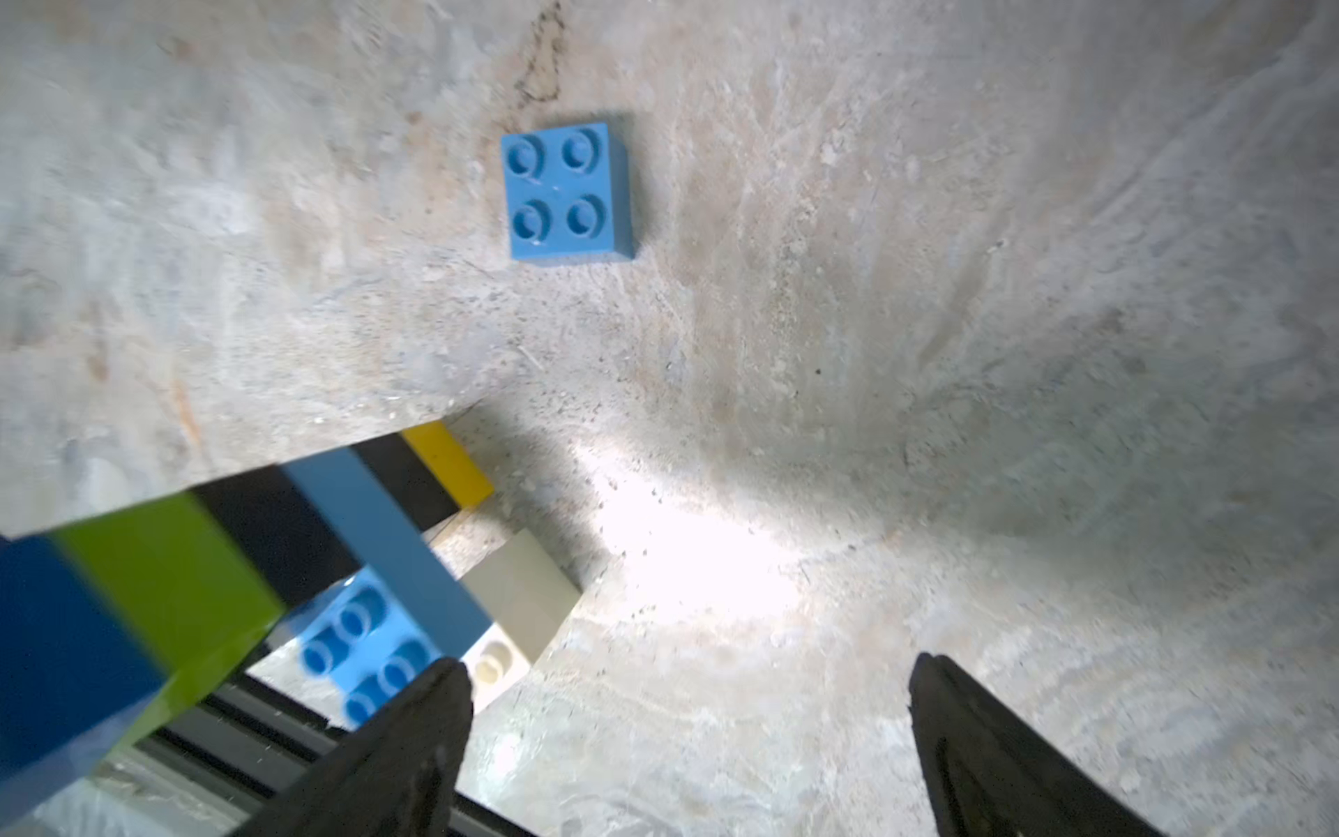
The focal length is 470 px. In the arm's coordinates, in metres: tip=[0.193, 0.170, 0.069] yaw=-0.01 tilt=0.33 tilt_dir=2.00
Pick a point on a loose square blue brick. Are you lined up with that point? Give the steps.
Loose square blue brick: at (565, 192)
Where the gripper would land: (712, 536)
Offset right in the image: about -0.041 m
Offset up in the image: about 0.101 m
Image right, in the arm's axes = (cos(yaw), sin(yaw)) = (cos(-0.01), sin(-0.01)) = (1.000, -0.010)
Image up, in the arm's axes = (-sin(yaw), cos(yaw)) = (0.010, 1.000)
Move = offset right * image right + offset up * image up = -0.041 * (1.000, -0.010) + 0.101 * (0.010, 1.000) = (-0.040, 0.101) m
Target = tip + move = (0.193, 0.170) + (-0.040, 0.101) = (0.153, 0.271) m
Distance to move = sqrt((-0.040)^2 + 0.101^2) = 0.109 m
Lined up (within 0.02 m)? 0.109 >= 0.02, so no
